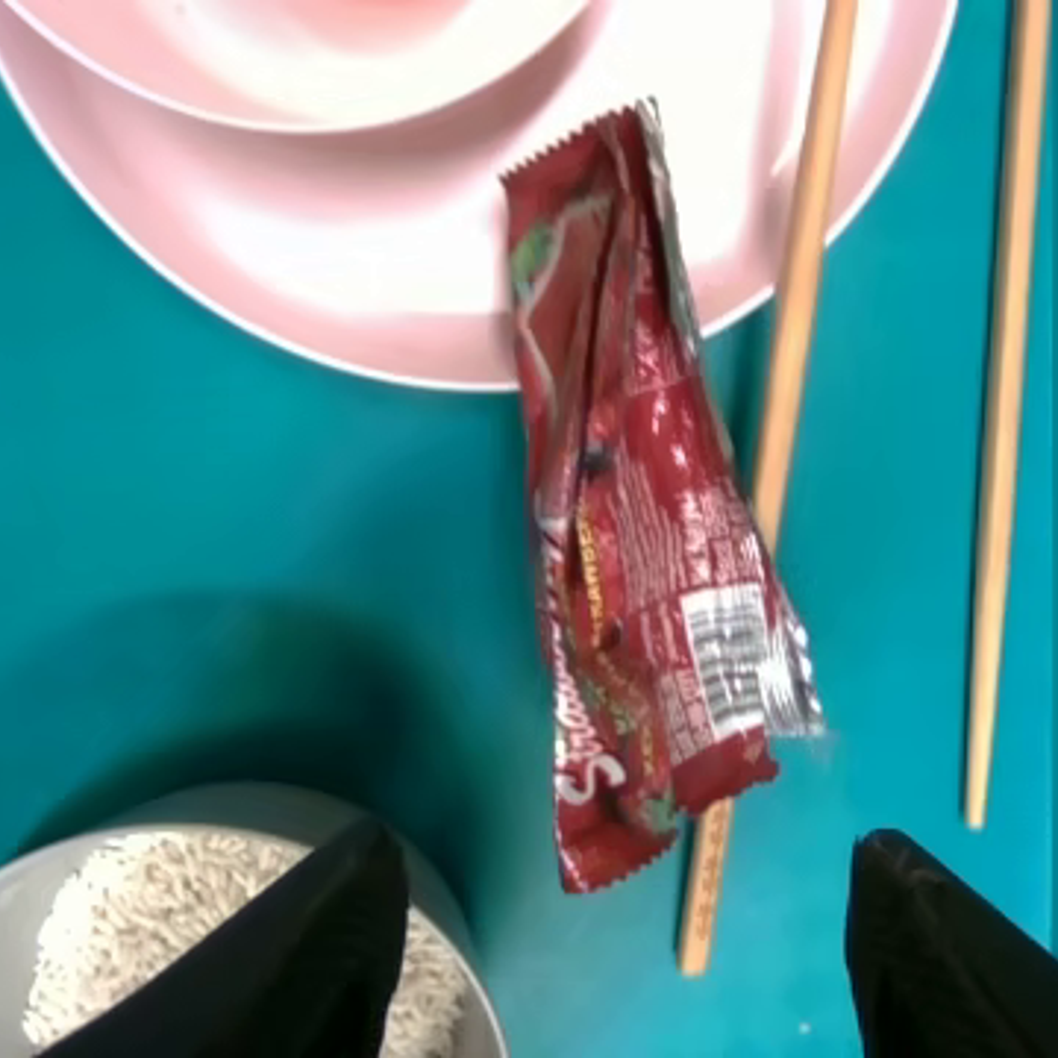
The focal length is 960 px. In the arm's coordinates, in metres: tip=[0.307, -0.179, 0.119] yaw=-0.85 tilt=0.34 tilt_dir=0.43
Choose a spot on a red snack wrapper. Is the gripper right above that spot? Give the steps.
Red snack wrapper: pixel (671, 630)
Spot straight below the gripper: (585, 677)
Gap right in the image ≈ 0.018 m
Gap up in the image ≈ 0.001 m
Image right, in the arm's axes = (cos(yaw), sin(yaw)) = (cos(-0.85), sin(-0.85)) = (0.660, -0.751)
Image up, in the arm's axes = (-sin(yaw), cos(yaw)) = (0.751, 0.660)
Move = gap right × image right + gap up × image up = 0.018 × (0.660, -0.751) + 0.001 × (0.751, 0.660) = (0.013, -0.013) m
New position = tip + move = (0.307, -0.179) + (0.013, -0.013) = (0.320, -0.192) m
Distance to move = √(0.013² + (-0.013)²) = 0.018 m
Lined up (within 0.02 m)? 0.018 < 0.02, so yes
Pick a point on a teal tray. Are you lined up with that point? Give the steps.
Teal tray: pixel (110, 539)
Spot straight below the gripper: (585, 677)
Gap right in the image ≈ -0.099 m
Gap up in the image ≈ 0.016 m
Image right, in the arm's axes = (cos(yaw), sin(yaw)) = (cos(-0.85), sin(-0.85)) = (0.660, -0.751)
Image up, in the arm's axes = (-sin(yaw), cos(yaw)) = (0.751, 0.660)
Move = gap right × image right + gap up × image up = -0.099 × (0.660, -0.751) + 0.016 × (0.751, 0.660) = (-0.053, 0.085) m
New position = tip + move = (0.307, -0.179) + (-0.053, 0.085) = (0.254, -0.094) m
Distance to move = √((-0.053)² + 0.085²) = 0.100 m
Lined up (within 0.02 m)? 0.100 ≥ 0.02, so no
